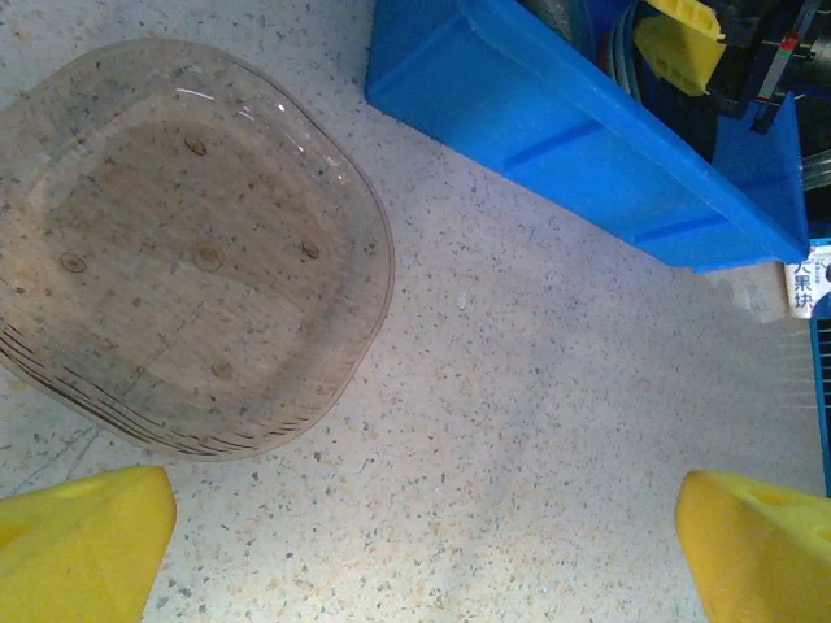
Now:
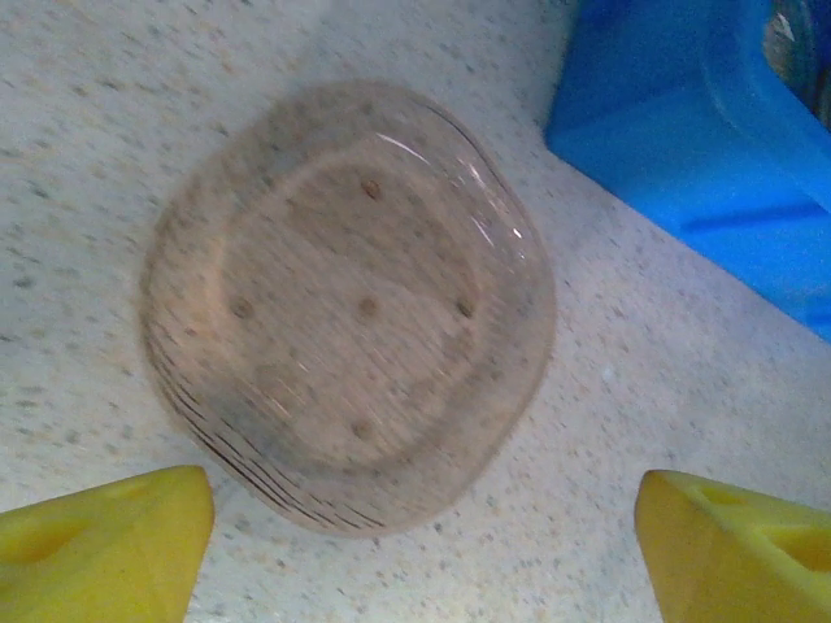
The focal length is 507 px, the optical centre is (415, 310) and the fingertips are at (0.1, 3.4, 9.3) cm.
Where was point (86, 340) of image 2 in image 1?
out of view
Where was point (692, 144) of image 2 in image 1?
[476, 74]
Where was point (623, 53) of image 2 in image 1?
[410, 6]
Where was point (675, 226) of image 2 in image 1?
[500, 164]
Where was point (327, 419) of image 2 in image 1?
[183, 363]
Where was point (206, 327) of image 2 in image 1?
[36, 284]
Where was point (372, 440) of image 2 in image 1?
[233, 379]
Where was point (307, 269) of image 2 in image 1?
[138, 223]
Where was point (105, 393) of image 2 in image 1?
out of view
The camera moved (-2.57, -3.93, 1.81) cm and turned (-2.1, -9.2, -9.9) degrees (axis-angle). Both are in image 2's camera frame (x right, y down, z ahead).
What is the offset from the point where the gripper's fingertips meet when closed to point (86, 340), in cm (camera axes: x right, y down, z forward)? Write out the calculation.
Match in image 1: out of view, so can't triangulate
Depth by eye: about 14.7 cm
Right of the camera: about -9.7 cm
Down from the camera: about 0.9 cm
From the fingertips = (right, down, depth) - fingertips = (-9.7, 0.9, 14.7) - (0.1, 3.4, 9.3) = (-9.8, -2.5, 5.4) cm
Would closing now pinch that exact spot? no
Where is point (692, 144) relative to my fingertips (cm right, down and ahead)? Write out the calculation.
Match in image 1: (476, 74)
Lens distortion: small
With the camera's turn undone = (476, 74) rotated by (2.1, 9.2, 9.9) degrees = (607, 63)
Parallax in x = 607 - 692 = -85 px
Pixels from centre = 607 - 415 = 192 px
Depth = (focal length * move right - pixels from centre * move ahead) / parallax = (507 * (-2.57) - 192 * 1.81) / (-85) = (-1302.99 - 347.52) / (-85) = -1650.51 / (-85) = 19.4 cm
Right of the camera = (x - centre x) * depth / focal length = (692 - 415) * 19.4 / 507 = 10.6 cm
Down from the camera = (y - centre y) * depth / focal length = (144 - 310) * 19.4 / 507 = -6.4 cm
From the fingertips = (right, down, depth) - fingertips = (10.6, -6.4, 19.4) - (0.1, 3.4, 9.3) = (10.5, -9.8, 10.1) cm
Would closing now pinch that exact spot? no
